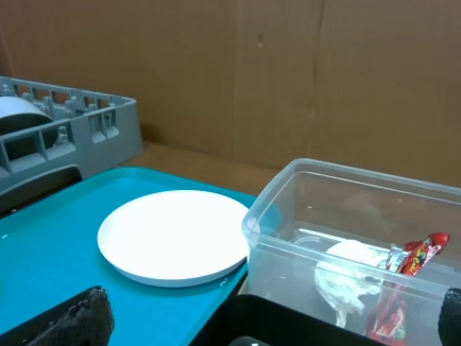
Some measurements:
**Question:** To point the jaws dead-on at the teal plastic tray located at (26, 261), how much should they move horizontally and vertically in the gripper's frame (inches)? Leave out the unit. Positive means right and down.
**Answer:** (-10.7, 6.5)

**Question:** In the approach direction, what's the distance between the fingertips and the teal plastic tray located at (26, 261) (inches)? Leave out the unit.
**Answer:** 9.0

